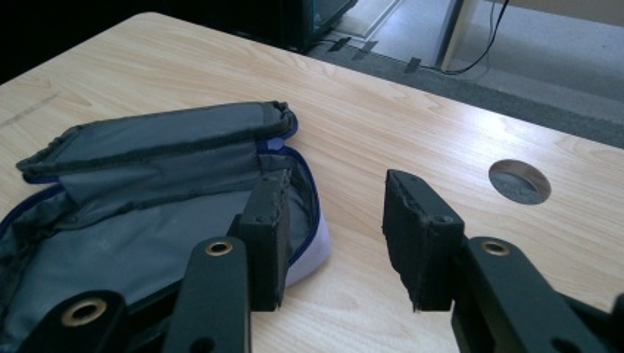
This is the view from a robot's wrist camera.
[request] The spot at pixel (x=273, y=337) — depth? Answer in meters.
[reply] 0.202
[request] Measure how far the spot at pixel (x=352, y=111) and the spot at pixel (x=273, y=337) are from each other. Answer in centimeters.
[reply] 22.7
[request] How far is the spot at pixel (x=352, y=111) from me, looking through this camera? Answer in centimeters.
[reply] 33.6
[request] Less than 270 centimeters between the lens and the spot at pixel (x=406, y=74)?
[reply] yes
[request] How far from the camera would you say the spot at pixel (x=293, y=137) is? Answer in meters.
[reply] 0.313
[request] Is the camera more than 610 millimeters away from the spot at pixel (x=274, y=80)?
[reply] no
